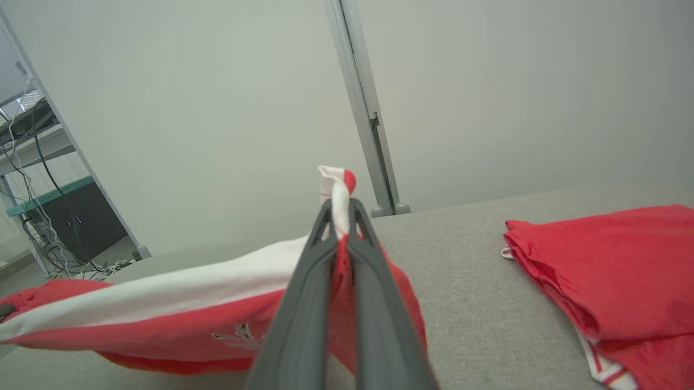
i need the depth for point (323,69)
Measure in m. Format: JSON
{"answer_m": 0.646}

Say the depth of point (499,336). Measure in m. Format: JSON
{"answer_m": 0.208}

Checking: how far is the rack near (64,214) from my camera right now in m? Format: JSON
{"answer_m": 1.514}

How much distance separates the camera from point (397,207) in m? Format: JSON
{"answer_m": 0.743}

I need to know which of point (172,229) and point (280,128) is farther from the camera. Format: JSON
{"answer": "point (172,229)"}

